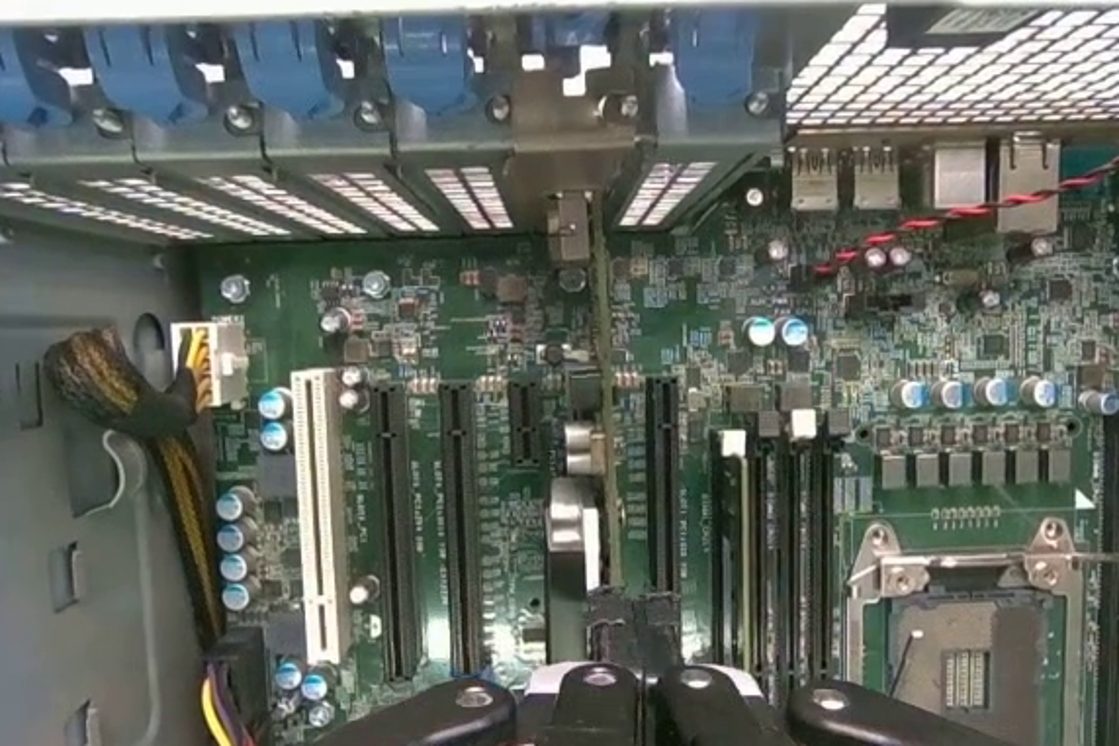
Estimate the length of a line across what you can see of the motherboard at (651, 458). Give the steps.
True span ~ 27.3 cm
Edge pixels: (215, 454), (1102, 463)
Span in the image = sqrt((1102 - 215)**2 + (463 - 454)**2) = 887 px
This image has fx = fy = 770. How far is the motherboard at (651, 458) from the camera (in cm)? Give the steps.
Distance = focal length * true span / span in the image = 770 * 27.3 / 887 = 23.7 cm
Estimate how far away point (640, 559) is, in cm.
23.5
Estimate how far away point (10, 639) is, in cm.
15.6
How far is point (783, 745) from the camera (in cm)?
9.2
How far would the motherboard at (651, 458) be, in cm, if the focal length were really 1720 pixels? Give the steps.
Distance = focal length * true span / span in the image = 1720 * 27.3 / 887 = 52.9 cm
